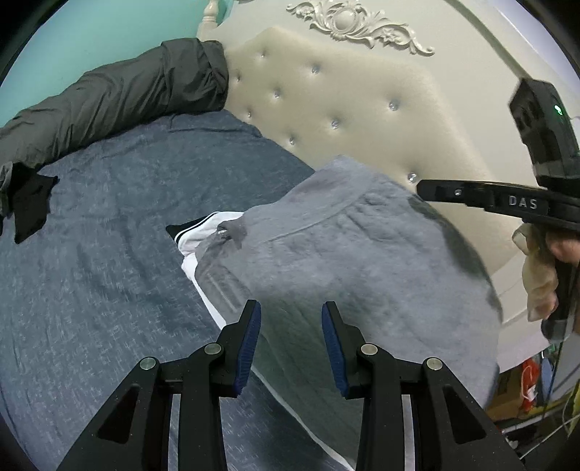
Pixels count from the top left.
Does the spot at x=158, y=241 appear closer to the camera than the cream tufted headboard @ x=347, y=108 in this picture?
Yes.
I'd like to know which is nearer the camera: the spot at x=255, y=232 or the blue-grey sheet @ x=108, y=253.
The spot at x=255, y=232.
Order the spot at x=223, y=115 and the spot at x=202, y=148 by distance to the camera: which is closest?
The spot at x=202, y=148.
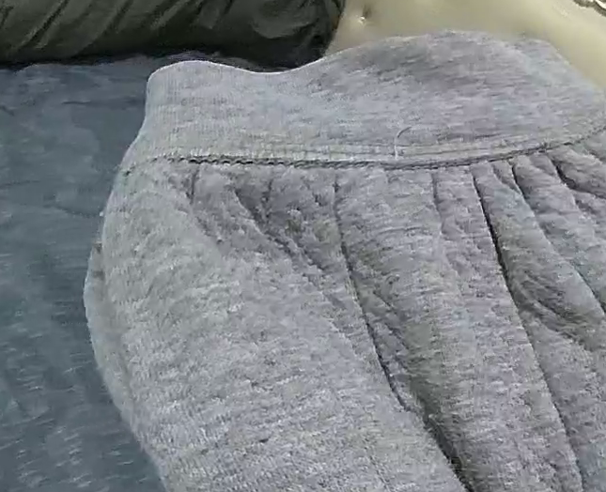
Does the spot at x=562, y=144 appear closer to the camera than the spot at x=102, y=146 in this picture?
Yes.
I'd like to know which is nearer the camera: the spot at x=104, y=65 or the spot at x=468, y=438.
The spot at x=468, y=438.
Order the spot at x=82, y=214 and the spot at x=199, y=415 by distance to the camera: which is closest?
The spot at x=199, y=415.
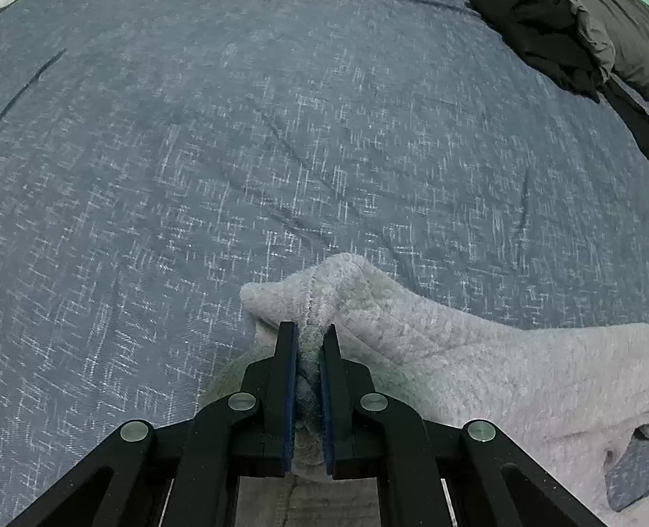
Does the pale fleece garment @ x=474, y=363 appear closer to the camera than the black garment @ x=548, y=34 in this picture?
Yes.
I'd like to know which is nearer the camera: the spot at x=433, y=273 or the spot at x=561, y=427.
The spot at x=561, y=427.
Order the blue heathered bedspread @ x=189, y=136 and the spot at x=365, y=339 by distance to the camera: which is closest?
The spot at x=365, y=339.
